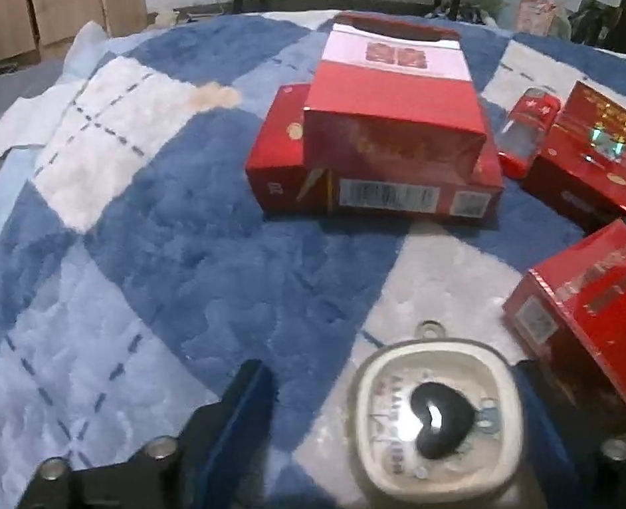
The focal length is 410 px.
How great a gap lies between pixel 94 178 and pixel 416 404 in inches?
6.51

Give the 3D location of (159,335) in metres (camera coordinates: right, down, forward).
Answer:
(-0.050, 0.025, 0.125)

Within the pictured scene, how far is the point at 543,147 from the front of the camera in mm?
137

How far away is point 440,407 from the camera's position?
0.084m

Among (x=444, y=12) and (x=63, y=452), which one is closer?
(x=63, y=452)

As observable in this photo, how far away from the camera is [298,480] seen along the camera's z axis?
0.097 m

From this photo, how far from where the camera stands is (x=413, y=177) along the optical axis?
0.126 m

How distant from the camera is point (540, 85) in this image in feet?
0.666

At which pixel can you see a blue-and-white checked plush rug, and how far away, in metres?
[138, 276], 0.138 metres

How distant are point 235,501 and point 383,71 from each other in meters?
0.137

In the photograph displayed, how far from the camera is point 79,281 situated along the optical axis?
138 mm

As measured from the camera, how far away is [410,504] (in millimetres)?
78

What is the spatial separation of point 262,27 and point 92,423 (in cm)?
25.4

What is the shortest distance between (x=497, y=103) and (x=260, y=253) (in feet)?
0.483

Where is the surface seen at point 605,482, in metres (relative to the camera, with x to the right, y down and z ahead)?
(0.054, 0.045, 0.055)

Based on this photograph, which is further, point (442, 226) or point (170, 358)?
point (442, 226)

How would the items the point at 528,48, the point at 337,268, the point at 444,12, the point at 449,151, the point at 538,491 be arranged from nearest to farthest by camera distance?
the point at 538,491 → the point at 449,151 → the point at 337,268 → the point at 528,48 → the point at 444,12

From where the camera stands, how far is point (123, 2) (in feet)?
4.395
